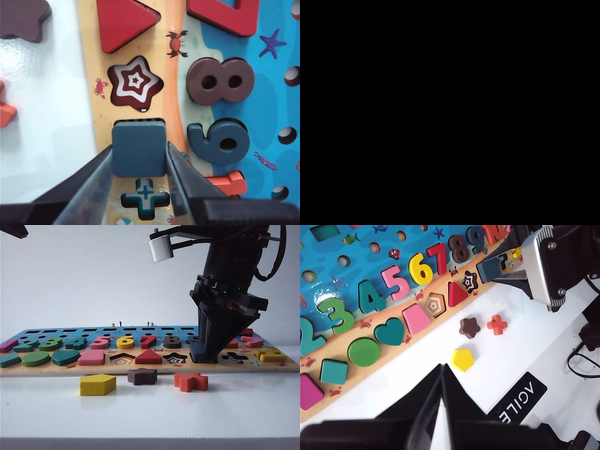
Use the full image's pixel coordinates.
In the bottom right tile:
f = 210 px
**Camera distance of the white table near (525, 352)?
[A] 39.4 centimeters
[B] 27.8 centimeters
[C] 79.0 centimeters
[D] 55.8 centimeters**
A

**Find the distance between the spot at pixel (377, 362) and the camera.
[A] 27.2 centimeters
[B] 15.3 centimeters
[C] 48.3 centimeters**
A

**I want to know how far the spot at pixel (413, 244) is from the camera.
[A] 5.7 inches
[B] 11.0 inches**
B

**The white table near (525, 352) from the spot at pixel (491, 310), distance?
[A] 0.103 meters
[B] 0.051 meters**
A

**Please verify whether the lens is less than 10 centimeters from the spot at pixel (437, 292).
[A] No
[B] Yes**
A

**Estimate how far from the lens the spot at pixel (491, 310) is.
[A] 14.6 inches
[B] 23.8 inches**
A

